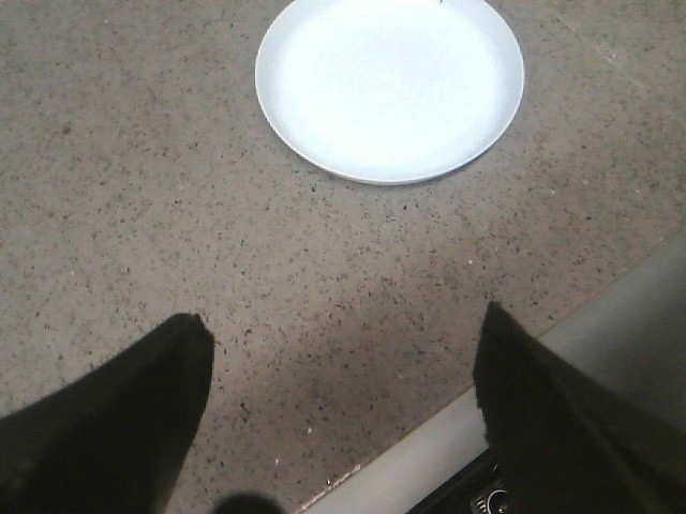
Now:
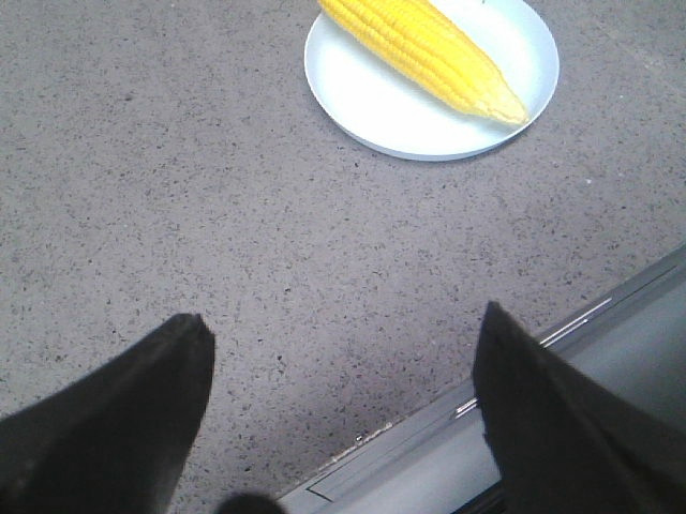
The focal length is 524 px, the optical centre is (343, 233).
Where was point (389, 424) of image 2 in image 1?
[358, 466]
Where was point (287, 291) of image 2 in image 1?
[248, 333]
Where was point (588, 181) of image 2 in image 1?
[553, 191]
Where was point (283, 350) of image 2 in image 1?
[246, 396]
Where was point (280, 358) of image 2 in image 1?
[243, 405]
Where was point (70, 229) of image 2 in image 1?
[14, 281]
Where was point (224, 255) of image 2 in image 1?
[179, 298]
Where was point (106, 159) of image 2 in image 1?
[47, 199]
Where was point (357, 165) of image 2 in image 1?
[314, 190]
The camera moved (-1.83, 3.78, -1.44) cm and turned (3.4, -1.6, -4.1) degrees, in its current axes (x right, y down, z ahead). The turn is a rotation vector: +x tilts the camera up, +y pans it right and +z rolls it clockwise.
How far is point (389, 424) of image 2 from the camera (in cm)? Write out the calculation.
Same point in image 1: (358, 466)
Lens distortion: small
Corrected for the turn = (358, 466) rotated by (-3.4, 1.6, 4.1) degrees = (355, 506)
Parallax in y = 506 - 424 = 82 px
Pixels from centre = 506 - 233 = 273 px
Depth = (focal length × move down - pixels from centre × move ahead) / parallax = (524 × 3.78 - 273 × (-1.44)) / 82 = (1980.72 - (-393.12)) / 82 = 2373.84 / 82 = 28.9 cm
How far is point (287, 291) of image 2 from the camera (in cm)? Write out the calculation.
Same point in image 1: (248, 333)
Lens distortion: small
Corrected for the turn = (248, 333) rotated by (-3.4, 1.6, 4.1) degrees = (254, 358)
Parallax in y = 358 - 291 = 67 px
Pixels from centre = 358 - 233 = 125 px
Depth = (focal length × move down - pixels from centre × move ahead) / parallax = (524 × 3.78 - 125 × (-1.44)) / 67 = (1980.72 - (-180)) / 67 = 2160.72 / 67 = 32.2 cm
